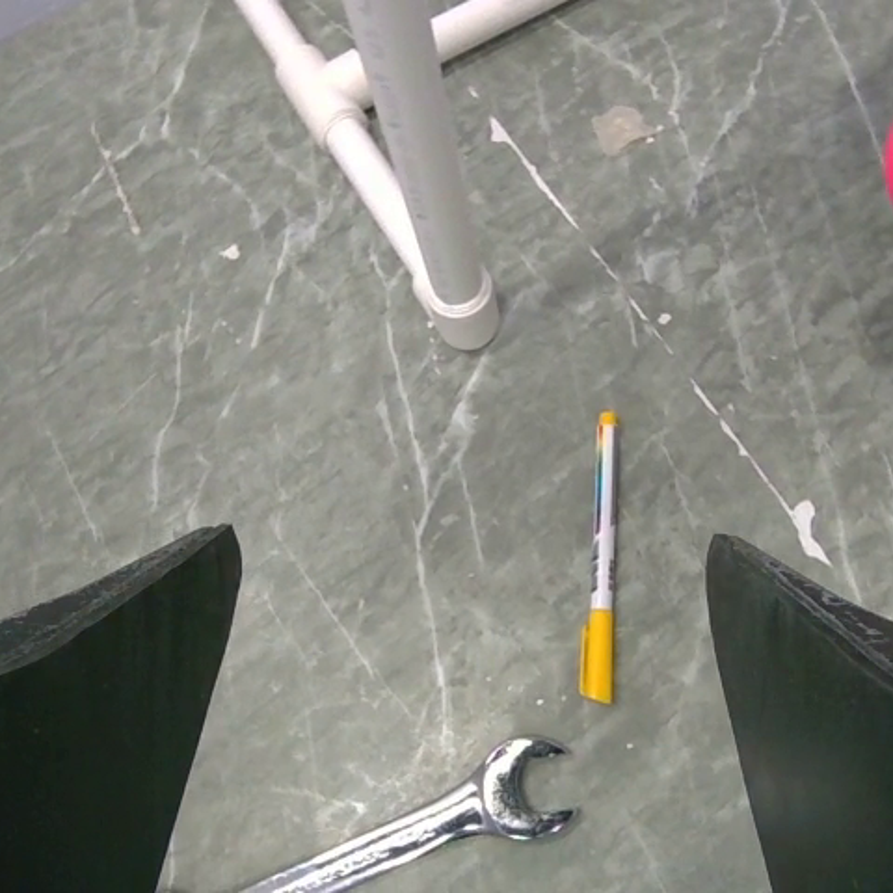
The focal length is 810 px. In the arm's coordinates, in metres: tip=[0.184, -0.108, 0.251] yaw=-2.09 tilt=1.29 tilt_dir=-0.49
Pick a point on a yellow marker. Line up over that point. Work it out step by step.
Yellow marker: pixel (596, 678)
Going straight down, the gripper lands at: (540, 691)
Offset right in the image ≈ 0.026 m
Offset up in the image ≈ 0.005 m
Image right, in the arm's axes = (cos(yaw), sin(yaw)) = (cos(-2.09), sin(-2.09)) = (-0.496, -0.868)
Image up, in the arm's axes = (-sin(yaw), cos(yaw)) = (0.868, -0.496)
Move = offset right × image right + offset up × image up = 0.026 × (-0.496, -0.868) + 0.005 × (0.868, -0.496) = (-0.009, -0.025) m
Target = tip + move = (0.184, -0.108) + (-0.009, -0.025) = (0.175, -0.133) m
Length of the move = √((-0.009)² + (-0.025)²) = 0.027 m
Lined up before moving (within 0.02 m)? 0.027 ≥ 0.02, so no
